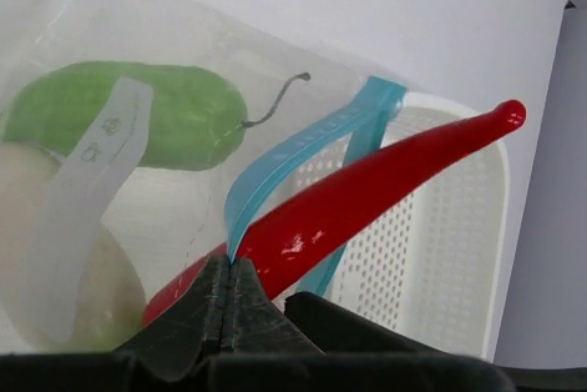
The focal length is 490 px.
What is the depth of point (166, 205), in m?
0.34
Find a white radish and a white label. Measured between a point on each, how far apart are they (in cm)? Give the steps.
White radish: at (10, 189), depth ≈ 27.9 cm
White label: at (110, 150), depth ≈ 30.8 cm
Gap across the image ≈ 5.6 cm
Depth gap = 30.8 - 27.9 = 2.9 cm
Straight-line distance = sqrt(gap across the image^2 + depth gap^2) = sqrt(5.6^2 + 2.9^2) = 6.3 cm
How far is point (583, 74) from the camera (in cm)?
69.7
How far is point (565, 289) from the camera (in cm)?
67.6
